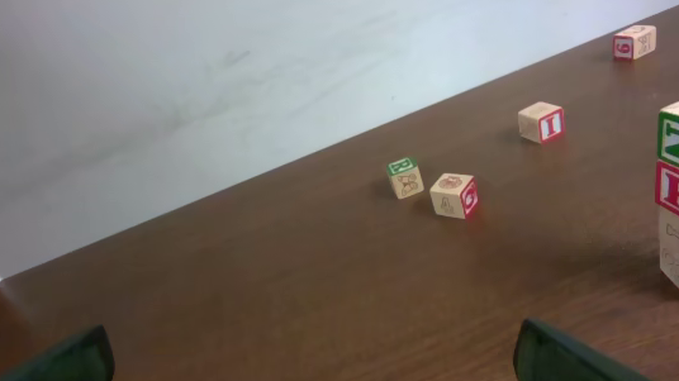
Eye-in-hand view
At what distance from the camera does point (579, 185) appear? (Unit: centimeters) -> Roughly 36.7 cm.
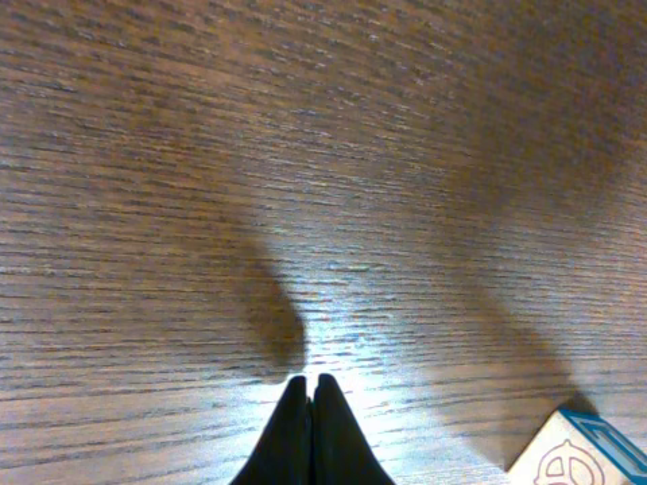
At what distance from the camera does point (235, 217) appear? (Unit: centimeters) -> Roughly 8.2 cm.
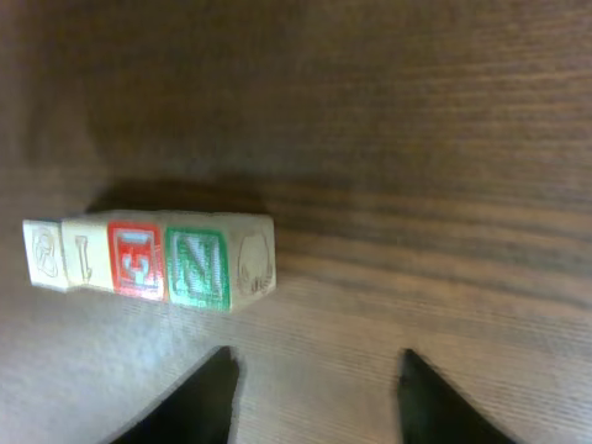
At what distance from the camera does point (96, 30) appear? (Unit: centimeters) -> Roughly 19.8 cm.
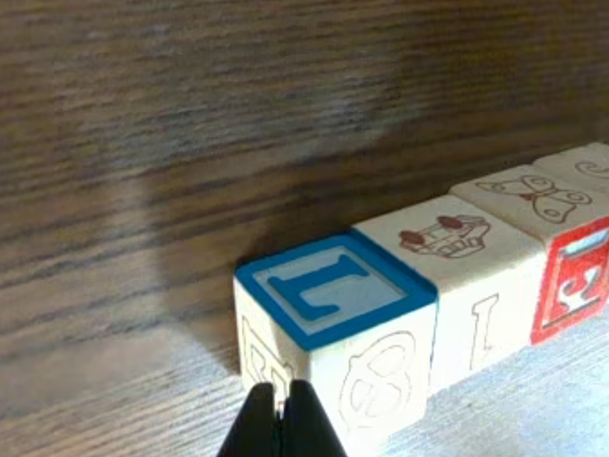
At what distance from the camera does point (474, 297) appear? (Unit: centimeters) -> Roughly 11.9 cm.
